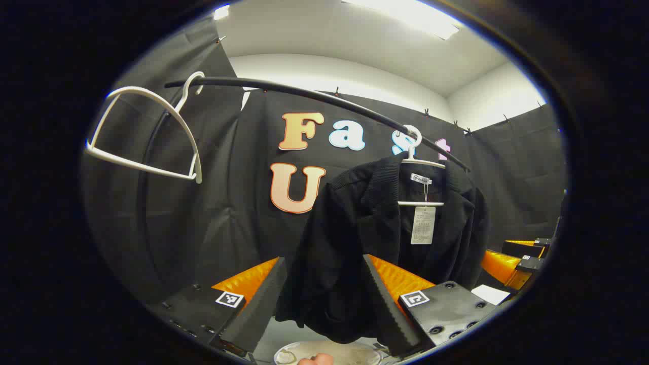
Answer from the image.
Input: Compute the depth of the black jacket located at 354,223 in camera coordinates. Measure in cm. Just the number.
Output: 30.6
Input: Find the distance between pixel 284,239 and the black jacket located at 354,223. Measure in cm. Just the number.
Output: 74.9
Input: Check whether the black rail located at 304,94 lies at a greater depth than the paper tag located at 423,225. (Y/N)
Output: N
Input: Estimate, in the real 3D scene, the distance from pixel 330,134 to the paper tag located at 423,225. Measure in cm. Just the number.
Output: 91.1
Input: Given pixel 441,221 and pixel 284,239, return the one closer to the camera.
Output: pixel 441,221
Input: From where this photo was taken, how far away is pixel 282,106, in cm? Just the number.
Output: 104.0
